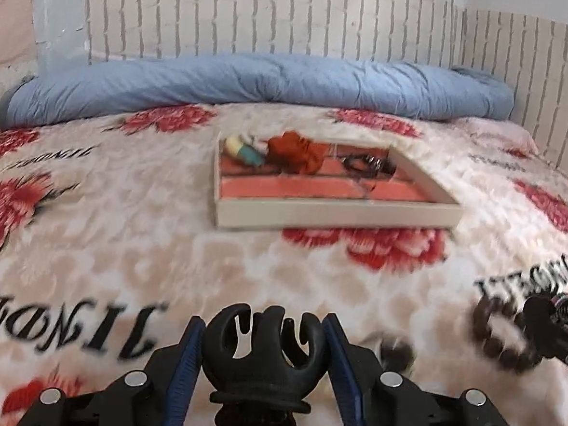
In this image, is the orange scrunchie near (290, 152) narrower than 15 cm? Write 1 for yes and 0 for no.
1

